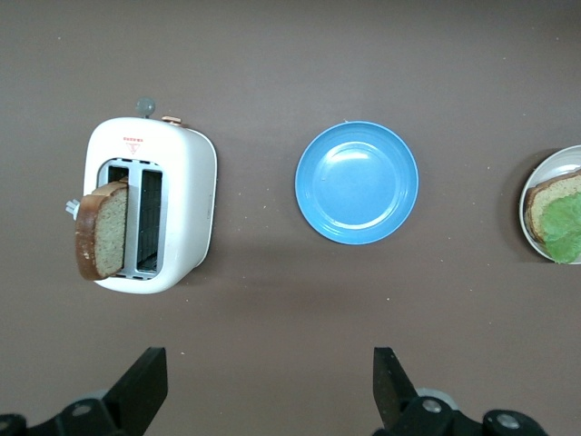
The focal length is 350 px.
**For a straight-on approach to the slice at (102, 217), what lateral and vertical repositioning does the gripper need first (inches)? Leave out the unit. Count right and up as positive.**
[-7.8, 1.9]

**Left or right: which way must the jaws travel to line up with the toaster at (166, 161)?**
left

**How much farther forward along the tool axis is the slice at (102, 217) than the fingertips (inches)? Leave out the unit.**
8.6

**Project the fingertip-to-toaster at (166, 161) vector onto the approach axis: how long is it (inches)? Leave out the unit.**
10.7

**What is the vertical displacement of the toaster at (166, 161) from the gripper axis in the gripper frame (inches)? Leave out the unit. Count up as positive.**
4.4

